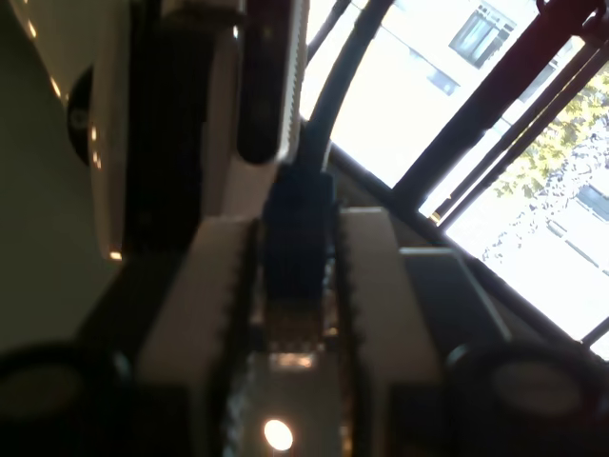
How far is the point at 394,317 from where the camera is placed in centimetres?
8.6

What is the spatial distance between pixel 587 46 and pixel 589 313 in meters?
1.121

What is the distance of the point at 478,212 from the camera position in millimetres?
2588

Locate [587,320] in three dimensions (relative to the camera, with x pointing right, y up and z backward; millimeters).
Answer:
(1240, -383, -2541)

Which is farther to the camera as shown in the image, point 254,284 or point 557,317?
point 557,317

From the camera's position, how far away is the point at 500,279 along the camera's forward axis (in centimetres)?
260.2

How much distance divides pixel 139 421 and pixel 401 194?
8.556 ft

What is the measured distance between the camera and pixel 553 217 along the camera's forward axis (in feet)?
8.266

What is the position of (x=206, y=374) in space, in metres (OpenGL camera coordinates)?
(-0.012, -0.018, -0.075)

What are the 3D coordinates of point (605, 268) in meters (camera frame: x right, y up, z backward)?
(1.293, -0.156, -2.492)

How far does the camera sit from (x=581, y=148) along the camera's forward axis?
2443 millimetres

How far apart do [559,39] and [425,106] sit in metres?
0.584

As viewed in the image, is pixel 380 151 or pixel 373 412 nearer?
pixel 373 412

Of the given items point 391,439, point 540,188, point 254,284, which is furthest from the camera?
point 540,188

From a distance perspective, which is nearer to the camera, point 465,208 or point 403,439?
point 403,439

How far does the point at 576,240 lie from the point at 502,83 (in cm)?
74.3

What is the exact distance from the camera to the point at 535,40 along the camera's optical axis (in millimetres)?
2386

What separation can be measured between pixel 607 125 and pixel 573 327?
0.872 m

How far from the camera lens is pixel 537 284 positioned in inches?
101.53

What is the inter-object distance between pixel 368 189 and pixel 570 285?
96.9 cm

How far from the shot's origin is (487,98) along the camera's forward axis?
247.3cm

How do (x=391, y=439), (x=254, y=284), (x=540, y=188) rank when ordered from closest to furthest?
(x=391, y=439), (x=254, y=284), (x=540, y=188)

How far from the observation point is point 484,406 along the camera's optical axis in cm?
6.4
